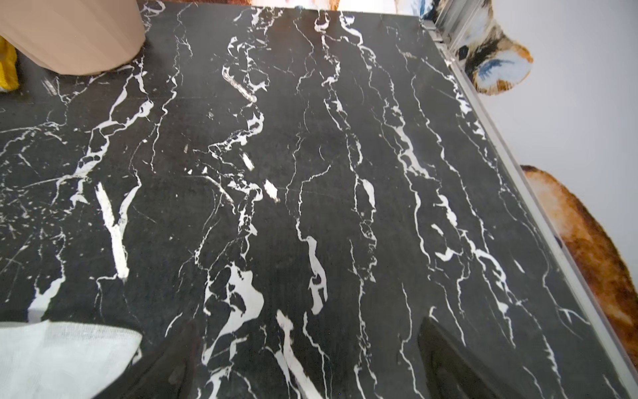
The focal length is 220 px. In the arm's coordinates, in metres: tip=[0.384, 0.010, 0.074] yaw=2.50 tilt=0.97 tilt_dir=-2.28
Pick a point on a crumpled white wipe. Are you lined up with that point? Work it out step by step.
Crumpled white wipe: at (51, 359)
Going straight down, the gripper lands at: (301, 331)
Error right in the picture ≈ -0.145 m
Error up in the picture ≈ -0.015 m
Picture right, in the arm's axes = (cos(yaw), sin(yaw)) = (cos(2.50), sin(2.50)) = (-0.801, 0.598)
Picture up, in the arm's axes = (-sin(yaw), cos(yaw)) = (-0.598, -0.801)
Move = error right × picture right + error up × picture up = -0.145 × (-0.801, 0.598) + (-0.015) × (-0.598, -0.801) = (0.125, -0.075) m
Goal = tip + move = (0.384, 0.010) + (0.125, -0.075) = (0.509, -0.065) m
Length of the move = √(0.125² + (-0.075)²) = 0.146 m
Lined up (within 0.02 m)? 0.146 ≥ 0.02, so no
